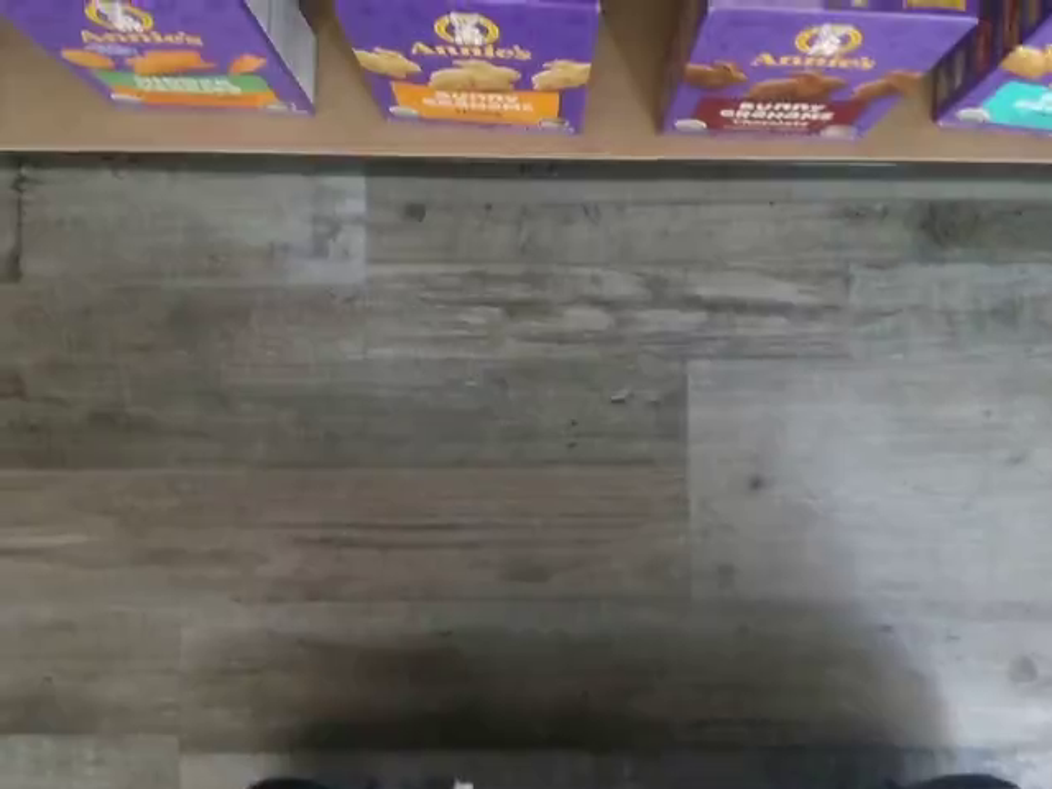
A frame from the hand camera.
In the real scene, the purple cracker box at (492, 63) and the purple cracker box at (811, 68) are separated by 18.2 centimeters, point to point.
